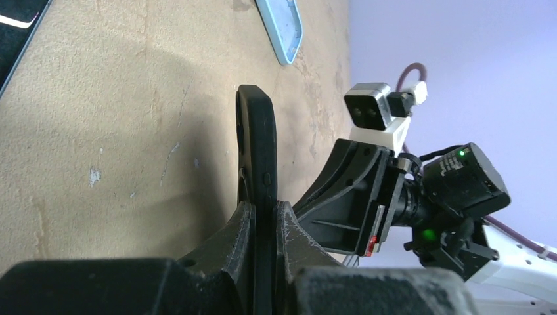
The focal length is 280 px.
Q1. Length of the straight line joining the surface at (217, 47) and the surface at (104, 170)?
A1. 12.9 cm

Q2. Estimate the distance from the camera to the surface at (217, 47).
A2. 21.7 cm

Q3. Checking: how far is the surface at (273, 50) from my camera right now?
A3. 31.2 cm

Q4. I want the one farther from the camera, the surface at (510, 156) or the surface at (104, 170).
A4. the surface at (510, 156)

Q5. Which is farther out, the surface at (207, 283) or the surface at (129, 59)?
A5. the surface at (129, 59)

Q6. In this picture, how far from the camera is the surface at (234, 38)?
A6. 24.0 cm

Q7. Between the surface at (273, 50) and the surface at (510, 156), what's the distance?
A7. 63.9 cm

Q8. What's the as-the-crow-flies distance from the surface at (129, 59) to the surface at (207, 283)?
A8. 14.5 cm

